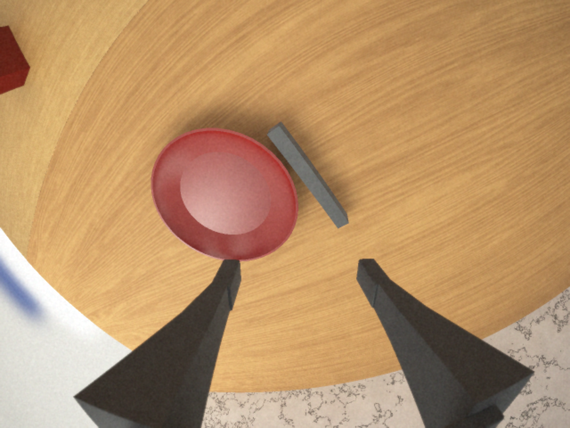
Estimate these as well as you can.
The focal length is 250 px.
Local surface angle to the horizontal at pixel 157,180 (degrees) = 38
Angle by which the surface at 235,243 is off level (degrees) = 27
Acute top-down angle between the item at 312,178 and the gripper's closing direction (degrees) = 53
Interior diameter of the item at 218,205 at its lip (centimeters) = 15.8
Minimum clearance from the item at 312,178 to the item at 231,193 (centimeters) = 0.5
